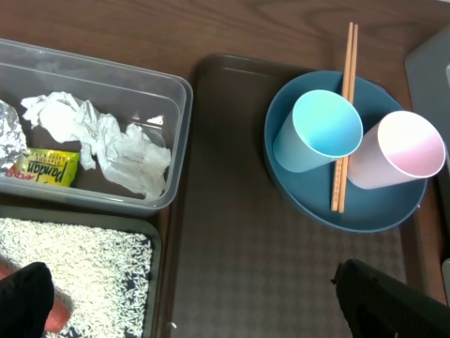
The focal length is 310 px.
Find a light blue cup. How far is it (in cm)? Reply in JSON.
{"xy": [320, 135], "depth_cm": 35.9}
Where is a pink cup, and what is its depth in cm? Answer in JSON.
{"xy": [399, 156], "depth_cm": 35.9}
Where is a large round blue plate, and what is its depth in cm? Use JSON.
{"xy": [379, 207], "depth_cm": 36.1}
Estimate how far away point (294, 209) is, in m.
0.368
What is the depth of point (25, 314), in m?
0.081
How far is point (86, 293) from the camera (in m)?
0.306
